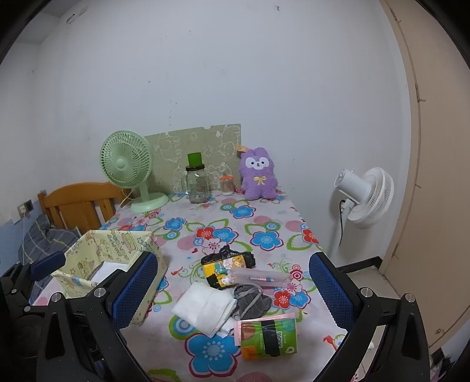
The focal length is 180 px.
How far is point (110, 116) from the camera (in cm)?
65.0
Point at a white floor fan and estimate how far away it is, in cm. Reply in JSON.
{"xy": [369, 194], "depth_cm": 58.7}
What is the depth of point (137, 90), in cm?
61.7
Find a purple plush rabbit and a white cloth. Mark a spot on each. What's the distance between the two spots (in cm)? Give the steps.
Purple plush rabbit: pixel (257, 166), depth ≈ 66.4 cm
White cloth: pixel (204, 306), depth ≈ 23.0 cm
Gap across the image ≈ 31.3 cm
Depth gap = 66.4 - 23.0 = 43.4 cm
Total distance = sqrt(gap across the image^2 + depth gap^2) = sqrt(31.3^2 + 43.4^2) = 53.5 cm
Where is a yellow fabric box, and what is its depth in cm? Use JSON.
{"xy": [97, 247], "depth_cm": 33.4}
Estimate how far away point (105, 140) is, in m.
0.492
